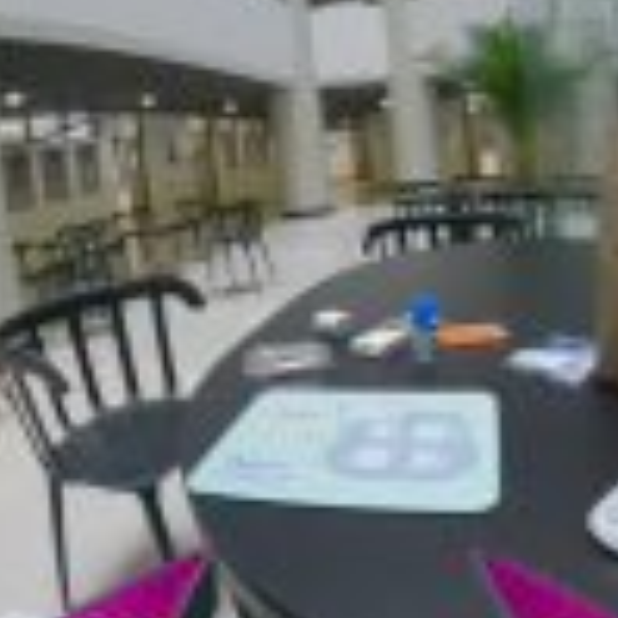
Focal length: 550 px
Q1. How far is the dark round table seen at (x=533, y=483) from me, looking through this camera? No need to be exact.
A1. In camera coordinates, the dark round table seen at (x=533, y=483) has a depth of 0.4 metres.

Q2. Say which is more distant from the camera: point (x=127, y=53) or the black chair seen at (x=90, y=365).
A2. Between point (x=127, y=53) and the black chair seen at (x=90, y=365), the one lying at greater depth is point (x=127, y=53).

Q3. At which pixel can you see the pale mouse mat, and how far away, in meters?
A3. (x=346, y=446), 0.5 metres

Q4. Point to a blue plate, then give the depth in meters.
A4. I'd need a view that shows the blue plate, and this one doesn't.

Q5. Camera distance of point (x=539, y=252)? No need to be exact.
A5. The estimated depth of point (x=539, y=252) from the camera is 1.3 metres.

